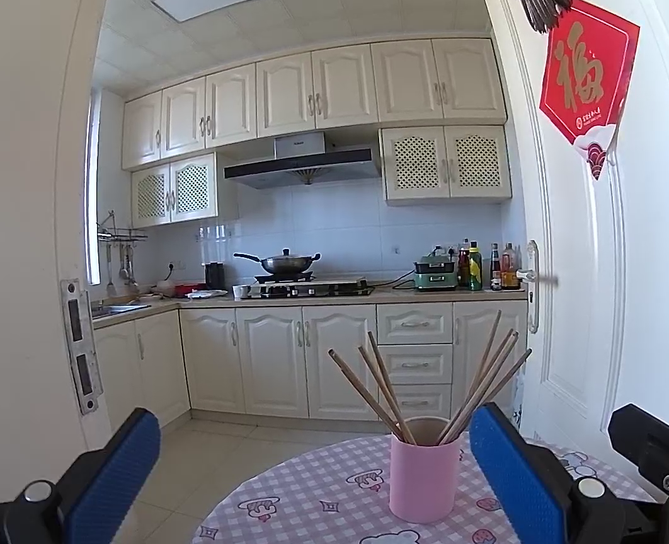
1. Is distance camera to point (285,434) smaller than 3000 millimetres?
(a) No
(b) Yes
(b) Yes
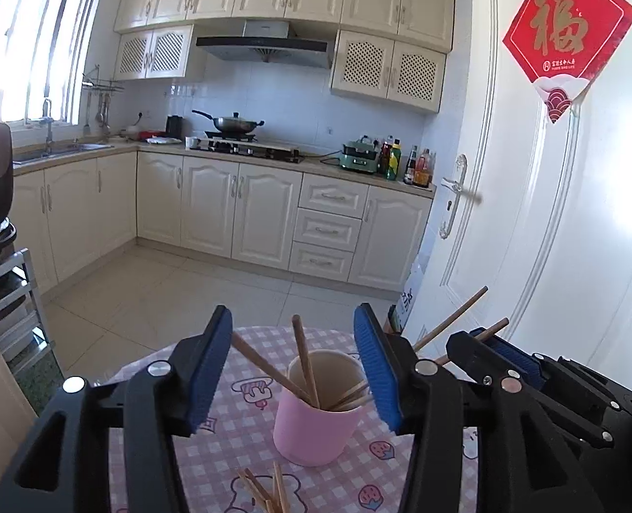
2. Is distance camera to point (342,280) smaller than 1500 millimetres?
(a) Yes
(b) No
(b) No
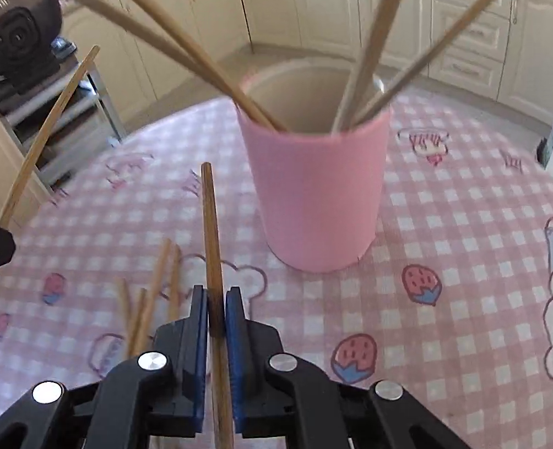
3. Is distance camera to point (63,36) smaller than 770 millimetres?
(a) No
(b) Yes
(a) No
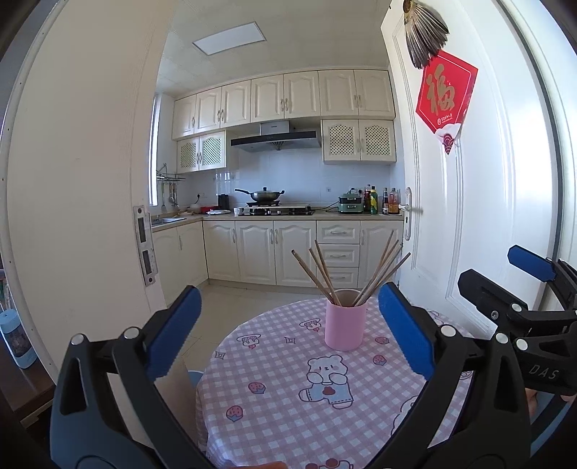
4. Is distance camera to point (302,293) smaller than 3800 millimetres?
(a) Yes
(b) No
(a) Yes
